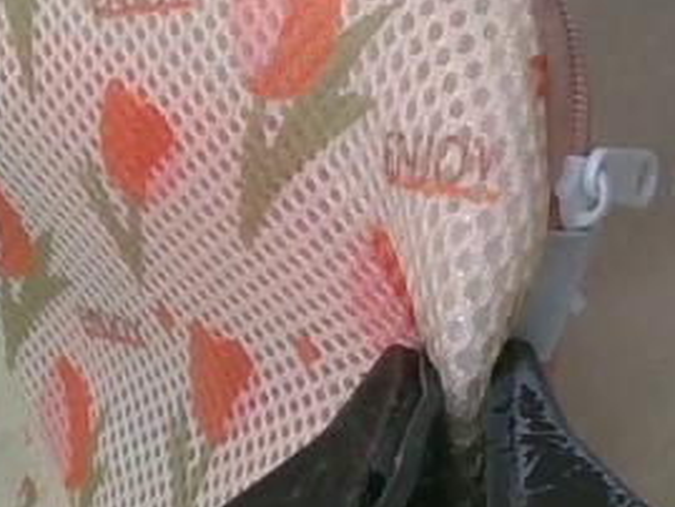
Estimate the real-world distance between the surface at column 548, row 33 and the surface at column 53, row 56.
~8.3 cm
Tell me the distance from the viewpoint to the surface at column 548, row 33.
~12.7 cm
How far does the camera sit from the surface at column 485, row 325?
~12.3 cm
